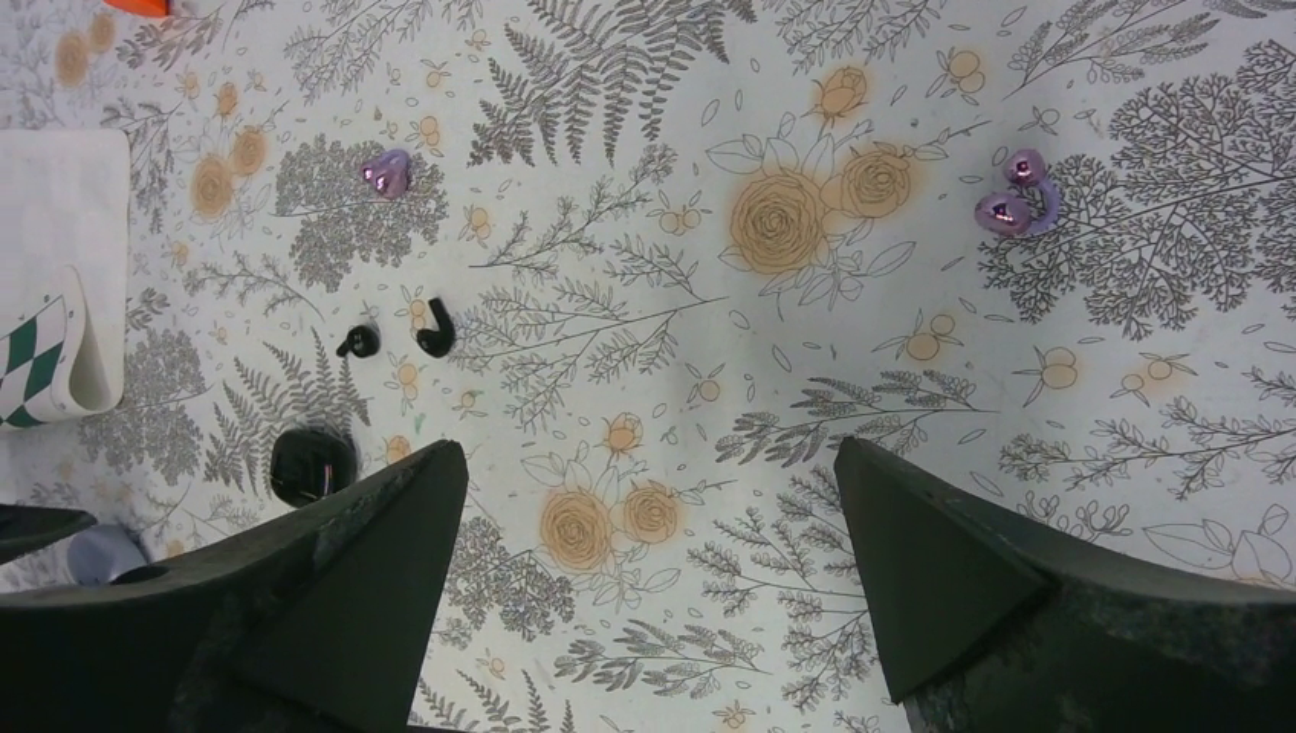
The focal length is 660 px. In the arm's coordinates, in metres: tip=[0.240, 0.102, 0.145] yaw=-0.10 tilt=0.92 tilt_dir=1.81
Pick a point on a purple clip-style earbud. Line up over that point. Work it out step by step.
Purple clip-style earbud: pixel (1001, 213)
Where the gripper would land: (791, 407)
Gap right in the image ≈ 0.078 m
Gap up in the image ≈ 0.071 m
Image right, in the arm's axes = (cos(yaw), sin(yaw)) = (cos(-0.10), sin(-0.10)) = (0.995, -0.100)
Image up, in the arm's axes = (-sin(yaw), cos(yaw)) = (0.100, 0.995)
Move = gap right * image right + gap up * image up = 0.078 * (0.995, -0.100) + 0.071 * (0.100, 0.995) = (0.085, 0.063) m
New position = tip + move = (0.240, 0.102) + (0.085, 0.063) = (0.325, 0.165) m
Length of the move = sqrt(0.085^2 + 0.063^2) = 0.106 m
Already lined up (within 0.02 m)? 0.106 >= 0.02, so no
